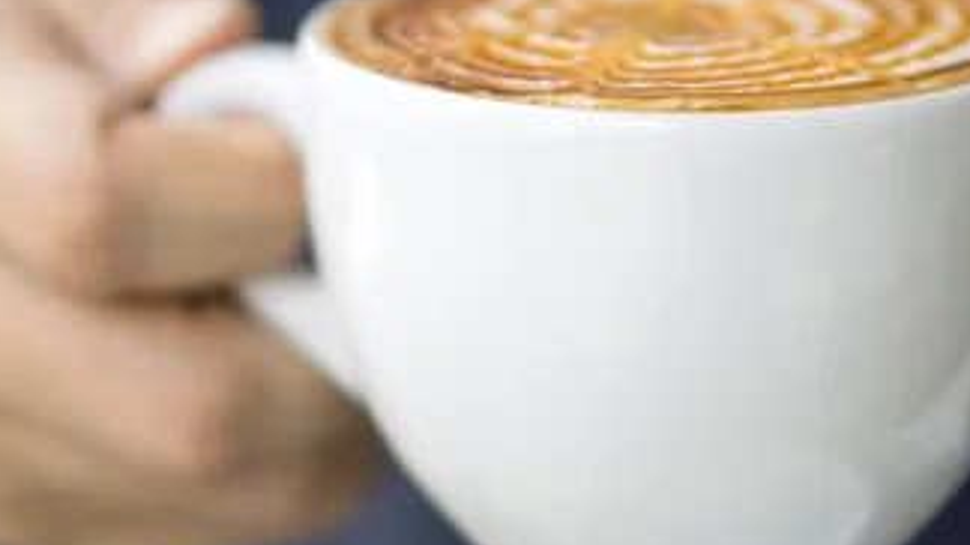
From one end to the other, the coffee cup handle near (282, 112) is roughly 4.9 centimeters.
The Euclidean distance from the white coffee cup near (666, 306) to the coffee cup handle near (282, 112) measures 6.8 centimeters.
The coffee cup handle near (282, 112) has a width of 2.0 centimeters.
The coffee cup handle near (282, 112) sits 36.5 centimeters from the camera.
